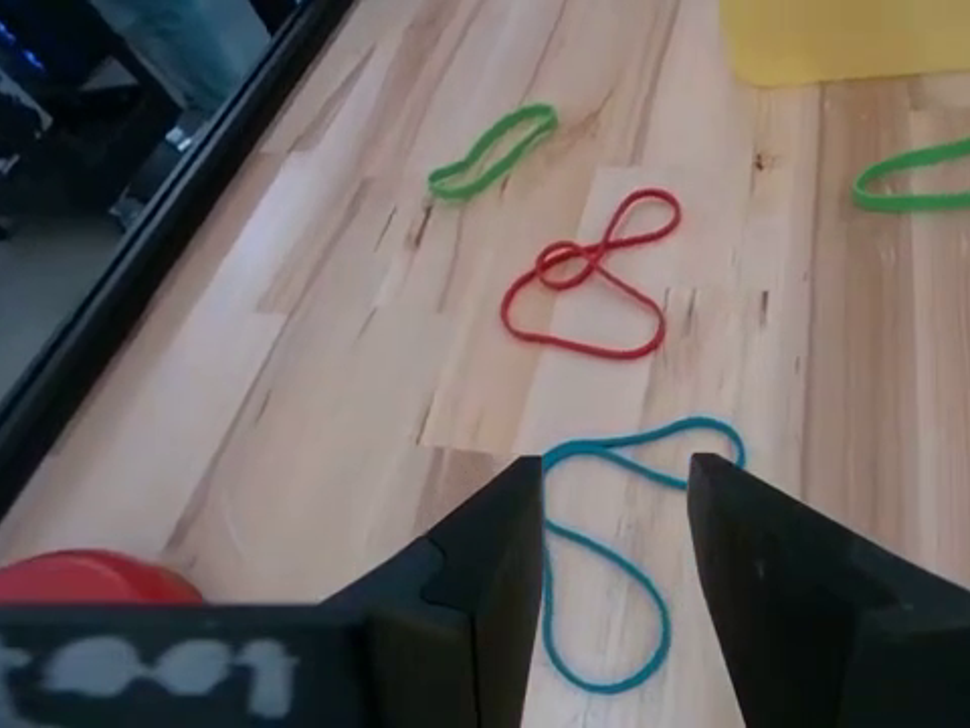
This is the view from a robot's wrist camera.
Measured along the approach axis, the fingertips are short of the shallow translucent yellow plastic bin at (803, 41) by 0.22 m.
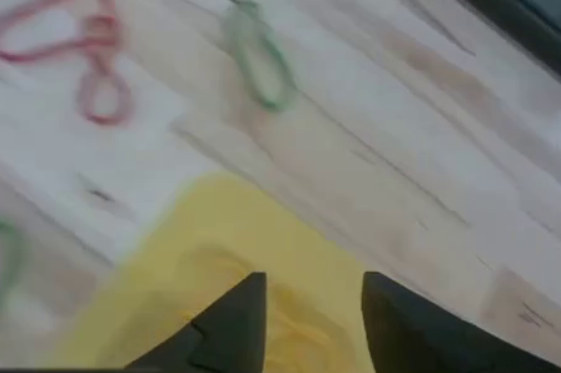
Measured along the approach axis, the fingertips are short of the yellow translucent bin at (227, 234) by 0.11 m.
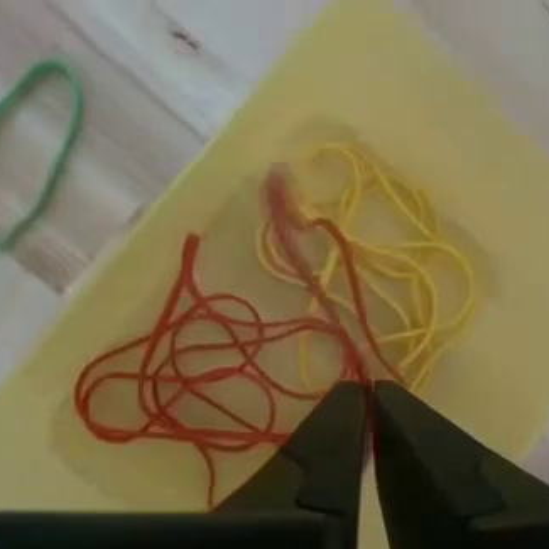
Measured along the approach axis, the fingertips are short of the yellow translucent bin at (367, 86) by 0.14 m.
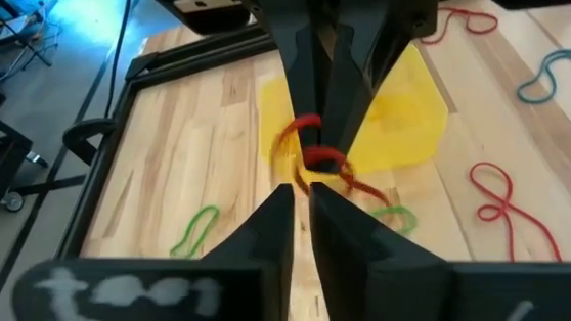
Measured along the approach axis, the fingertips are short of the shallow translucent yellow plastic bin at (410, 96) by 0.30 m.
